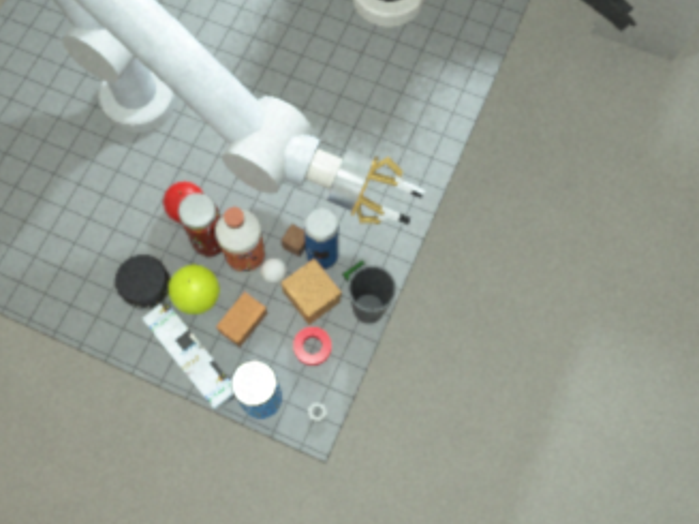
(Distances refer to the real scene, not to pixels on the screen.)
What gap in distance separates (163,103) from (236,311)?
0.398 meters

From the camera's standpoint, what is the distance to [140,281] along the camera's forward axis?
3.755 feet

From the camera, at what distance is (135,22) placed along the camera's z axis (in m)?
0.987

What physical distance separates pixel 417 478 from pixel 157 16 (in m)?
1.261

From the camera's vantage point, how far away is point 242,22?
4.478 ft

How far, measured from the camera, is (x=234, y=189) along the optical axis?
124.5 centimetres

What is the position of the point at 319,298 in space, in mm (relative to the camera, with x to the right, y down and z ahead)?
(-47, 57, 1126)

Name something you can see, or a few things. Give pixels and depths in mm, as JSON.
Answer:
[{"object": "can", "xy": [321, 236], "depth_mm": 1072}, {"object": "box", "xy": [242, 319], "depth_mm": 1127}]

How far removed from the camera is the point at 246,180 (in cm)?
112.6

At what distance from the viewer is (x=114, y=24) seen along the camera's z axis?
3.241ft

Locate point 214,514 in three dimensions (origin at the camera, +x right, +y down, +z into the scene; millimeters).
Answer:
(-334, 625, 1754)

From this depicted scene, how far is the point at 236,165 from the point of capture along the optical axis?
3.593 ft

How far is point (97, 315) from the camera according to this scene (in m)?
1.159
